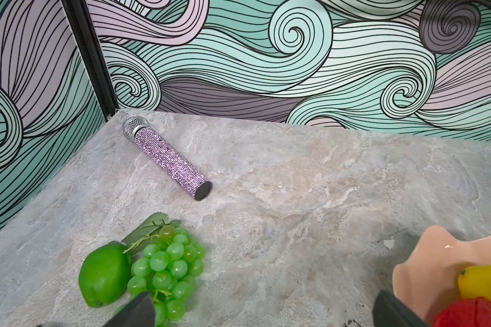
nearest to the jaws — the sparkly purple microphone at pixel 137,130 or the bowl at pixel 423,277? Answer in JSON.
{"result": "bowl"}
